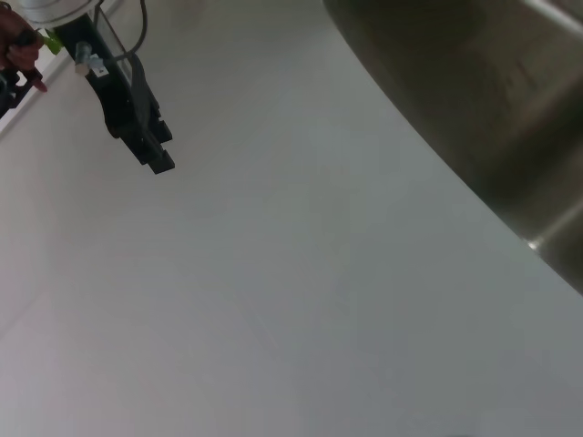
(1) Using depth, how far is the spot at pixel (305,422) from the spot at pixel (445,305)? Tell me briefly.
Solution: About 15.5 centimetres apart.
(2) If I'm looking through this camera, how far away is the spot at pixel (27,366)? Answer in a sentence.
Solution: I'd estimate 57.9 centimetres.
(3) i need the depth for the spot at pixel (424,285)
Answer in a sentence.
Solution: It's 48.7 centimetres away.
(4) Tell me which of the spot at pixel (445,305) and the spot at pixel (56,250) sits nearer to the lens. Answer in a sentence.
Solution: Pretty sure it's the spot at pixel (445,305).
